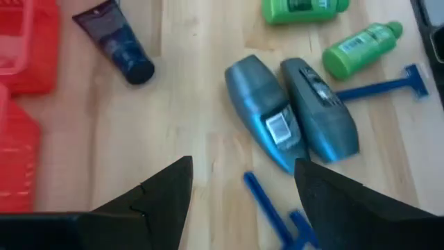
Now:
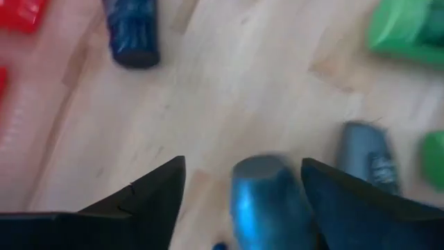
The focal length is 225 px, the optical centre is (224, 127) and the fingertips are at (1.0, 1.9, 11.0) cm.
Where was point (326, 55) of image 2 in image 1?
[250, 36]
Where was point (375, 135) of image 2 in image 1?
[299, 60]
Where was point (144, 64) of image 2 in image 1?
[146, 77]
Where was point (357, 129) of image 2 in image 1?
[288, 61]
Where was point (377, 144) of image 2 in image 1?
[302, 64]
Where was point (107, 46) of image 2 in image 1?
[114, 76]
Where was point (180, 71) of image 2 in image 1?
[168, 79]
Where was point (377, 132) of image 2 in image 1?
[299, 59]
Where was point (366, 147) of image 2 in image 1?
[297, 67]
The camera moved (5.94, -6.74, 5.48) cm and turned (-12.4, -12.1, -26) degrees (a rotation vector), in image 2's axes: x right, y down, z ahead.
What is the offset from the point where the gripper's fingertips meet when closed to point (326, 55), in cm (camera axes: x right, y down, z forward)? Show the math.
In image 1: (250, 36)
Lens distortion: small
Without the rotation = (250, 36) rotated by (12.4, 12.1, 26) degrees = (363, 3)
Disparity in y = 3 − 55 = -52 px
Pixels from centre = 3 − 127 = -124 px
Depth = (focal length × move down − pixels from centre × move ahead) / disparity = (225 × (-6.74) − (-124) × 5.48) / (-52) = (-1516.5 − (-679.52)) / (-52) = -836.98 / (-52) = 16.1 cm
Right of the camera = (x − centre x) × depth / focal length = (326 − 224) × 16.1 / 225 = 7.3 cm
Down from the camera = (y − centre y) × depth / focal length = (55 − 127) × 16.1 / 225 = -5.2 cm
From the fingertips = (right, down, depth) − fingertips = (7.3, -5.2, 16.1) − (1.0, 1.9, 11.0) = (6.3, -7.1, 5.1) cm
Is that point where the fingertips would close? no
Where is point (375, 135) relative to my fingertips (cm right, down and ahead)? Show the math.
In image 1: (299, 60)
Lens distortion: small
Without the rotation = (299, 60) rotated by (12.4, 12.1, 26) degrees = (404, 54)
Disparity in y = 54 − 135 = -81 px
Pixels from centre = 54 − 127 = -73 px
Depth = (focal length × move down − pixels from centre × move ahead) / disparity = (225 × (-6.74) − (-73) × 5.48) / (-81) = (-1516.5 − (-400.04)) / (-81) = -1116.46 / (-81) = 13.8 cm
Right of the camera = (x − centre x) × depth / focal length = (375 − 224) × 13.8 / 225 = 9.3 cm
Down from the camera = (y − centre y) × depth / focal length = (135 − 127) × 13.8 / 225 = 0.5 cm
From the fingertips = (right, down, depth) − fingertips = (9.3, 0.5, 13.8) − (1.0, 1.9, 11.0) = (8.3, -1.4, 2.8) cm
Is that point where the fingertips would close? no
